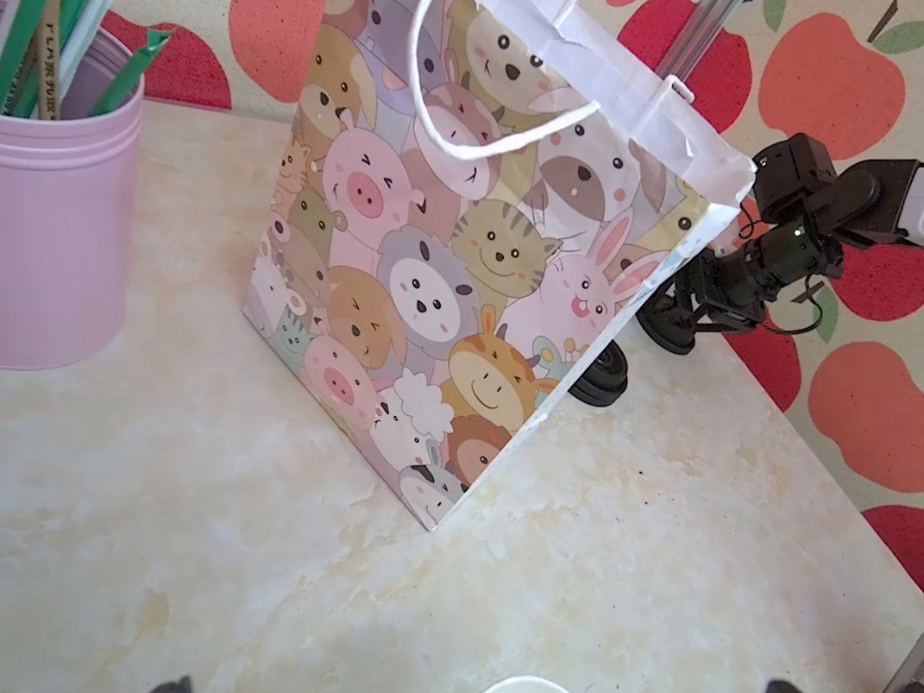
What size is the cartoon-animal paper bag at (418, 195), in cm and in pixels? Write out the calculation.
Actual span ≈ 28.7 cm
Endpoints: (275, 350), (586, 15)
Apparent span = sqrt((586 - 275)^2 + (350 - 15)^2) = 457 px
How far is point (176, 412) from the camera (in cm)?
36.8
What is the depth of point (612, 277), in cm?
26.4
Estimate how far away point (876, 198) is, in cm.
49.1
